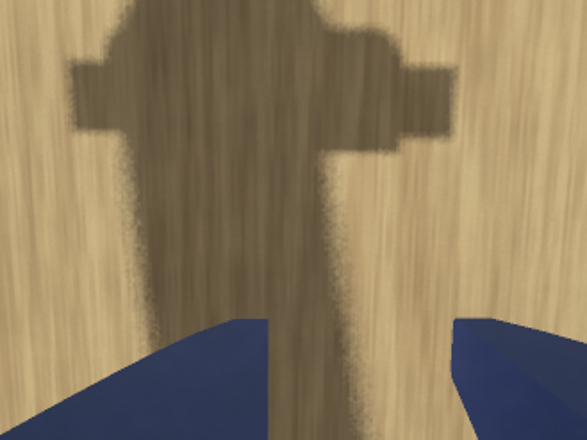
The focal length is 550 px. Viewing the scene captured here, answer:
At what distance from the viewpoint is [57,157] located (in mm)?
211

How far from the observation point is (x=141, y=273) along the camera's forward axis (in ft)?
0.73

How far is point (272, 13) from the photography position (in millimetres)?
196

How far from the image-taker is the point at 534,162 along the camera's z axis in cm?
21.0

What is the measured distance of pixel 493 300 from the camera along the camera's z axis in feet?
0.74

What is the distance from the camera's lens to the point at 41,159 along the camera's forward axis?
212 millimetres

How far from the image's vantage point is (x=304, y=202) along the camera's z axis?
21.5cm
